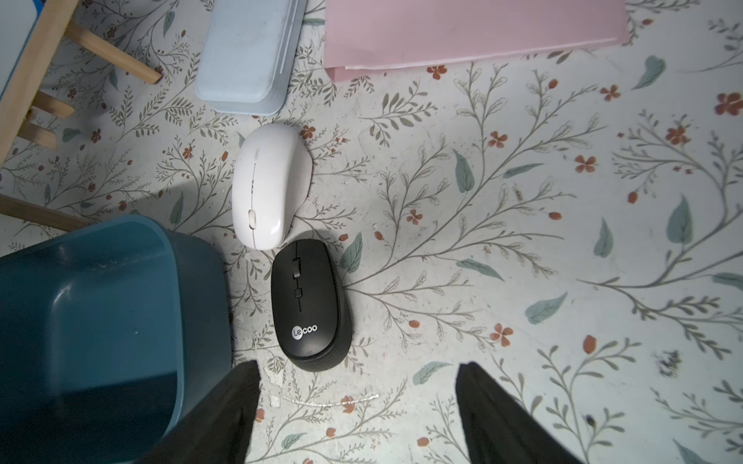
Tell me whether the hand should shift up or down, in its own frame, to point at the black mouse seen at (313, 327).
down
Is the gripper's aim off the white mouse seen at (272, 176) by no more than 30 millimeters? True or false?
false
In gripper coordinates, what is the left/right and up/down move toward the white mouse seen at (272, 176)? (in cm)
7.6 centimeters left, 2.5 centimeters up
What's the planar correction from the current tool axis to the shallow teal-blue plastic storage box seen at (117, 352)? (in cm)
25.0 centimeters left, 13.8 centimeters down
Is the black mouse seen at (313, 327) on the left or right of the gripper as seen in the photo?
left
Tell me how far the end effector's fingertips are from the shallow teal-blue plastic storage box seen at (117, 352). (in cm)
about 31.0 centimeters
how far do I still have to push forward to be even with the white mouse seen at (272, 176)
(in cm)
about 15.3 centimeters
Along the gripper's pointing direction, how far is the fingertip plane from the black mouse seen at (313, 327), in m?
about 0.079 meters
